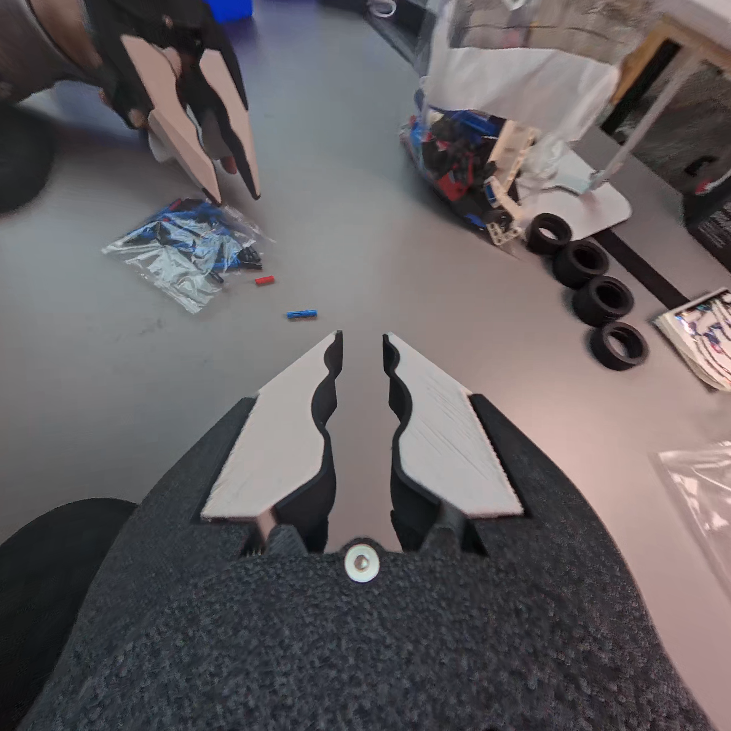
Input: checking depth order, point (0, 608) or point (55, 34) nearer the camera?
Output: point (0, 608)
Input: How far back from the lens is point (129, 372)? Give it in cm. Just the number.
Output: 21.6
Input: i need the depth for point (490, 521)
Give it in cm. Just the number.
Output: 6.2
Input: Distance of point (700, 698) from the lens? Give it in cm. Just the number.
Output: 17.8
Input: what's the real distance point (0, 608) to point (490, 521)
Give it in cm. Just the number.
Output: 22.8
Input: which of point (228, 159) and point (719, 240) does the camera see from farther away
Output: point (719, 240)
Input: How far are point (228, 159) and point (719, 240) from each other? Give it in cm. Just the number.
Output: 51.6
